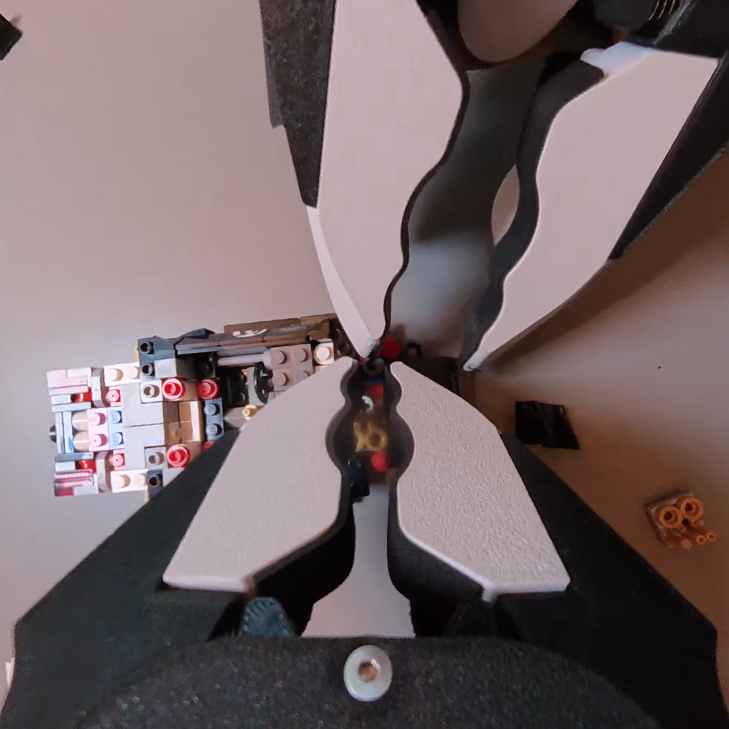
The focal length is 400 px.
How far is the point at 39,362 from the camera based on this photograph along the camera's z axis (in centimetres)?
18.5

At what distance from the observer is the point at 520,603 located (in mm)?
57

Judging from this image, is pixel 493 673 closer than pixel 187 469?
Yes

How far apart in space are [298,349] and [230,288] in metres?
0.051

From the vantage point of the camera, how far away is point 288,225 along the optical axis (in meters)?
0.177

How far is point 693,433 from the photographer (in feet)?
0.484

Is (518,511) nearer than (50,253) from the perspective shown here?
Yes

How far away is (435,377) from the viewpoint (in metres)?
0.151

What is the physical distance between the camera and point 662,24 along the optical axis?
7.8 centimetres

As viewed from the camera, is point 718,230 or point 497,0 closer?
point 497,0

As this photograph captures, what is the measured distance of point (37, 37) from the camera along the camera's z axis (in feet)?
0.657

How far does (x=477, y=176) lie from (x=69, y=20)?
197 millimetres

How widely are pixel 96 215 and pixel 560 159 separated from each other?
19.0 centimetres

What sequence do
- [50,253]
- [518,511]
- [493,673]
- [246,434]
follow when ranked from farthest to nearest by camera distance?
[50,253] → [246,434] → [518,511] → [493,673]

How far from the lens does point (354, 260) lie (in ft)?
0.353

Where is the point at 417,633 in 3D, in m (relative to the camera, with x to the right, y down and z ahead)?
(0.021, 0.108, 0.152)

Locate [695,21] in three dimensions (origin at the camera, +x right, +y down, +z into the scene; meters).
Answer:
(0.058, -0.059, 0.074)

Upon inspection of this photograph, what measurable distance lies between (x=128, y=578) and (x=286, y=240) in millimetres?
143

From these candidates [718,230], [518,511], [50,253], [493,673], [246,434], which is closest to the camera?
[493,673]

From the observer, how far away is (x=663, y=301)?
0.506ft

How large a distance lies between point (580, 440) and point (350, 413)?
0.340ft

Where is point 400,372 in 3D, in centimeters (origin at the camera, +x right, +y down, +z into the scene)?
(1.1, 0.3, 11.8)

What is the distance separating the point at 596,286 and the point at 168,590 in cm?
16.9
